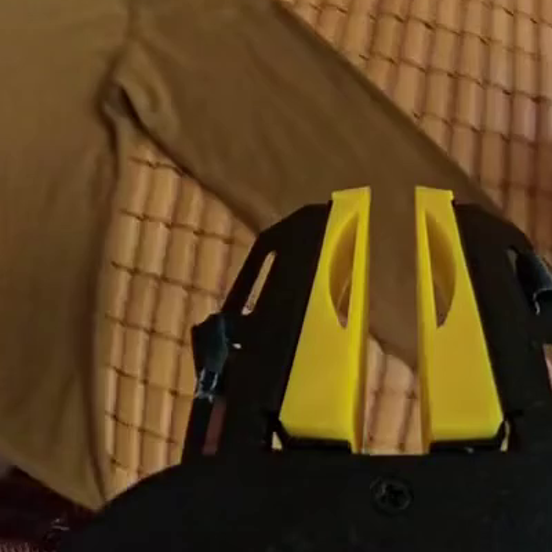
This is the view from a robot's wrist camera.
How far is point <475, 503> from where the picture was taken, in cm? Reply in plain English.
Approximately 4.5 cm.

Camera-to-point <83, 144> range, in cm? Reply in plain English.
It's about 27.1 cm away.

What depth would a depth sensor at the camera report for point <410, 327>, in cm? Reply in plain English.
About 23.2 cm.

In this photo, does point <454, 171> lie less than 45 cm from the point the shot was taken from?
yes

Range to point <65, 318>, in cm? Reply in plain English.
Roughly 27.9 cm from the viewpoint.

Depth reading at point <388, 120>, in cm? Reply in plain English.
I'd say 23.0 cm.

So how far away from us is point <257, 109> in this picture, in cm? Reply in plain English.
24.9 cm or so.

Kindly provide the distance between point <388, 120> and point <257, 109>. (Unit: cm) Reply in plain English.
~9.0 cm

